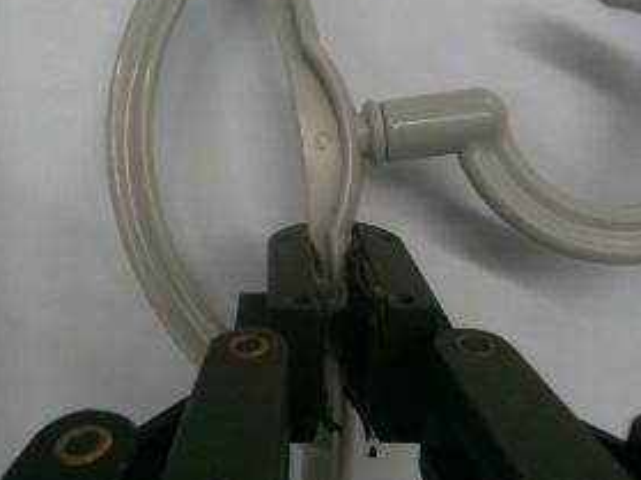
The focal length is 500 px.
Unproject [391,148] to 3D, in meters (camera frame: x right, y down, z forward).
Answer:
(0.013, -0.016, 0.090)

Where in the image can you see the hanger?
[325, 159]

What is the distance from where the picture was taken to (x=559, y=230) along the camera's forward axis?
0.093m

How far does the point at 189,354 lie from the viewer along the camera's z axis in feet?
0.301

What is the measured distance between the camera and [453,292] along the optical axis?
0.408 feet

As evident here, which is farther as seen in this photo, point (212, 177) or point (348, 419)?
point (212, 177)

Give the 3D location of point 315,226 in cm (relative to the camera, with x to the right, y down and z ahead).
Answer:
(-0.1, -0.3, 9.2)

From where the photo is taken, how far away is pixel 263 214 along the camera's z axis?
10.9 cm

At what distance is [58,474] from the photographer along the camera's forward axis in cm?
5.2

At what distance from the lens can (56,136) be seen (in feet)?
0.391

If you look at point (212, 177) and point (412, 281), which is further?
point (212, 177)

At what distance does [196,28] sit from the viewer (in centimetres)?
10.1

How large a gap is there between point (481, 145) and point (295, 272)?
0.042 m

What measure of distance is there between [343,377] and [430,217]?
43 mm

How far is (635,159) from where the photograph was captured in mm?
129

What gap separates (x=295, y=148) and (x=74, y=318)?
6.7 centimetres

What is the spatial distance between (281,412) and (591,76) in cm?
11.8

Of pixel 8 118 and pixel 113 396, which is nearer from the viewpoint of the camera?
pixel 113 396
